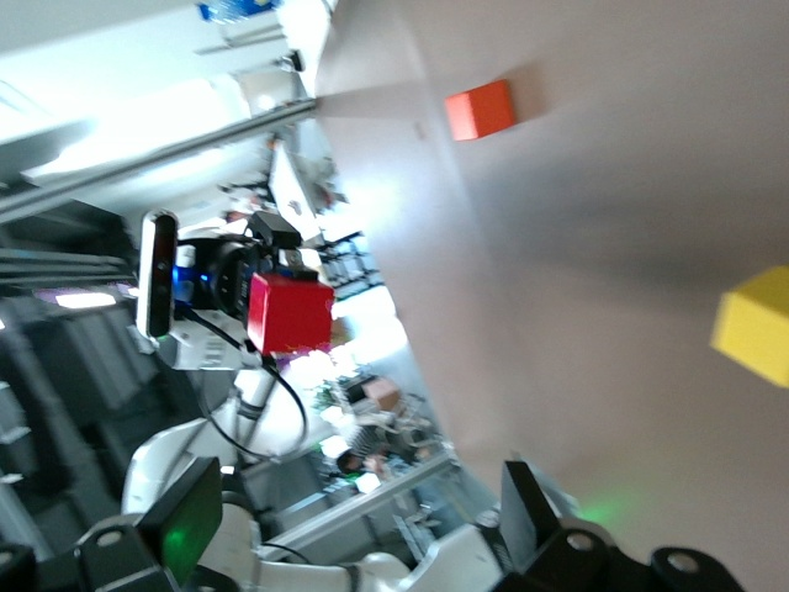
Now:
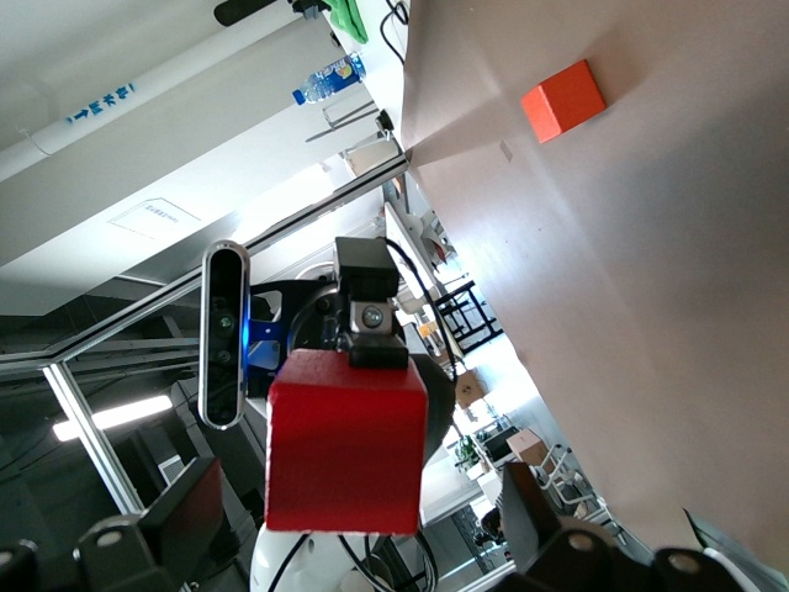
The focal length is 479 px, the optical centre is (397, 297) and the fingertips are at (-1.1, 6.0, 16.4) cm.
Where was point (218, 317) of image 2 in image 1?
[157, 262]
